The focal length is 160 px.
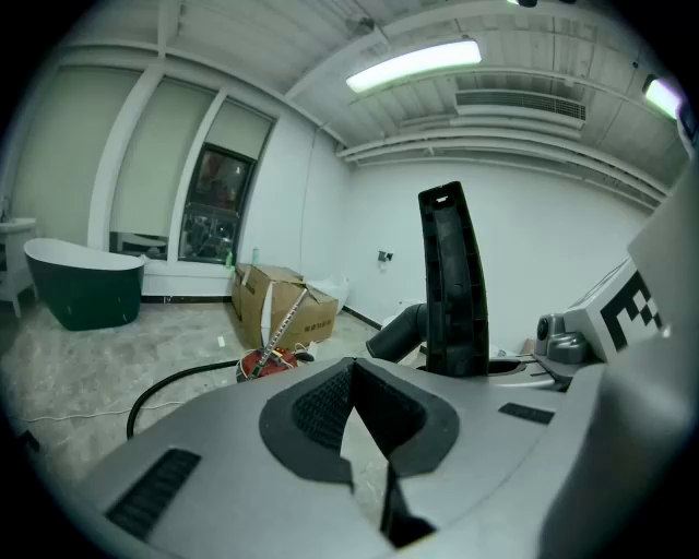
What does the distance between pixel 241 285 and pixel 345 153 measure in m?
2.377

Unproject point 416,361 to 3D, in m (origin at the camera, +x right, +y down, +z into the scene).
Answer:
(0.712, 0.951, 1.644)

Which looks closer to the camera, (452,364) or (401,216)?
(452,364)

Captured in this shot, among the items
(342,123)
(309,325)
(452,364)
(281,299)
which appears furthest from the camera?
(342,123)

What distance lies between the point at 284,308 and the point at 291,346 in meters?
0.400

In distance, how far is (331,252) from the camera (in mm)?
2804

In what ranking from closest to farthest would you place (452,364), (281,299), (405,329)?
(452,364)
(405,329)
(281,299)

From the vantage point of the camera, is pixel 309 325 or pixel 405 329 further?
pixel 309 325

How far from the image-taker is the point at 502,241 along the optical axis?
4.553ft

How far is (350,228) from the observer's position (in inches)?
104.00

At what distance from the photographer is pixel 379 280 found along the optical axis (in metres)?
2.303

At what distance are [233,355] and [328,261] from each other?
6.634 feet

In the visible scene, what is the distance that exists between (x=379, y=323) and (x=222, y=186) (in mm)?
2768

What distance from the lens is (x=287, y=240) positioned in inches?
87.10

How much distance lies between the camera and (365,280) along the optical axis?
7.997 feet

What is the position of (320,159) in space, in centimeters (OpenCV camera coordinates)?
(-48.8, -178.9, 219.6)

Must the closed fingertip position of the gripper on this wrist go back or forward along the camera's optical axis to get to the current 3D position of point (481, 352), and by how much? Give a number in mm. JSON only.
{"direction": "back", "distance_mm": 18}

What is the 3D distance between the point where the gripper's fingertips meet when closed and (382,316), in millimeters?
2241

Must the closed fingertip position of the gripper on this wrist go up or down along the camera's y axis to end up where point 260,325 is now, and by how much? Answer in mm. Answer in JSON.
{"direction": "down", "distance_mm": 313}

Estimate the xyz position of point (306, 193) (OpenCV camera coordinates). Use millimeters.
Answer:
(-671, -1207, 2209)

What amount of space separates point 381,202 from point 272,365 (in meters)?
2.380

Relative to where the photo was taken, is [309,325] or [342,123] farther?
[342,123]

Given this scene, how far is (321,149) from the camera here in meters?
2.150

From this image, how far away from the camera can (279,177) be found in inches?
73.17

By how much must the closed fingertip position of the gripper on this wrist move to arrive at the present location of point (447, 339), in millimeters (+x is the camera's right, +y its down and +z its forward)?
(64, -6, 1)

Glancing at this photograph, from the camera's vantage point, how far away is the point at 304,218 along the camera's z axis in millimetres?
2302

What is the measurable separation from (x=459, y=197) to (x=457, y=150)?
244.9cm
